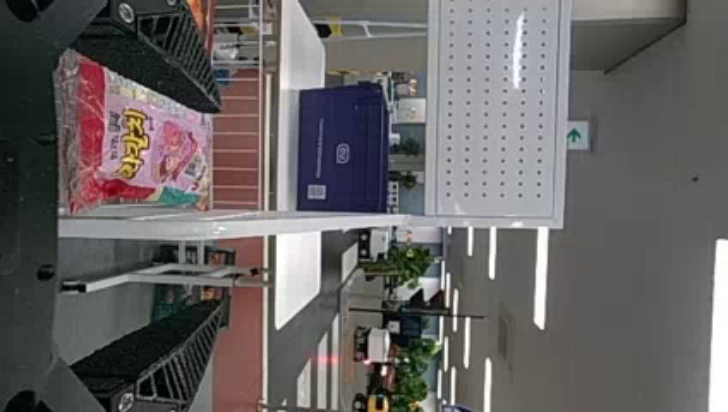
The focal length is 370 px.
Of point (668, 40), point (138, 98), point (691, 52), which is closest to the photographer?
point (138, 98)

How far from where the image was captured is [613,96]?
2660 mm

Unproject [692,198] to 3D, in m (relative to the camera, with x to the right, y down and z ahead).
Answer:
(1.647, -0.031, 1.883)

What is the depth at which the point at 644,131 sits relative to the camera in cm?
229.5

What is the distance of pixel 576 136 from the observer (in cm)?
294.2

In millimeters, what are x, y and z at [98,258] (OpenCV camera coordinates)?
(-1083, 216, 1477)

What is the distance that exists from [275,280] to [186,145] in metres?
0.939

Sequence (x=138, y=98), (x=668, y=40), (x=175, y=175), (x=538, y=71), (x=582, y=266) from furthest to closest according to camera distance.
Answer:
(x=582, y=266), (x=668, y=40), (x=538, y=71), (x=175, y=175), (x=138, y=98)

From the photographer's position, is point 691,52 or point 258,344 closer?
point 691,52

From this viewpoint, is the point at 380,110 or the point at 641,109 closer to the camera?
the point at 380,110

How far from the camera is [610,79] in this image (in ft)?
8.868

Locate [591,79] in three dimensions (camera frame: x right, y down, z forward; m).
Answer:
(1.714, -0.963, 2.856)

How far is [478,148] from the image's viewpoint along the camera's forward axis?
51.9 cm

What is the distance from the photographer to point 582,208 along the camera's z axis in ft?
10.080

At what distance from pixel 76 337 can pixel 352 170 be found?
119.4 centimetres

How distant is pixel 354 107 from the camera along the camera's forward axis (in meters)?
1.395

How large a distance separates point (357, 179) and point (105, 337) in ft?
3.944

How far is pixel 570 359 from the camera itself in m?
3.170

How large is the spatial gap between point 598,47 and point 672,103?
58.3 cm

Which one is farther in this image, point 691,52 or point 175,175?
point 691,52

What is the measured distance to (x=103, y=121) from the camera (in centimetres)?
32.1

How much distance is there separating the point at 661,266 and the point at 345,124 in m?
1.992

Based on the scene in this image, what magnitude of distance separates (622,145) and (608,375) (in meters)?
1.606
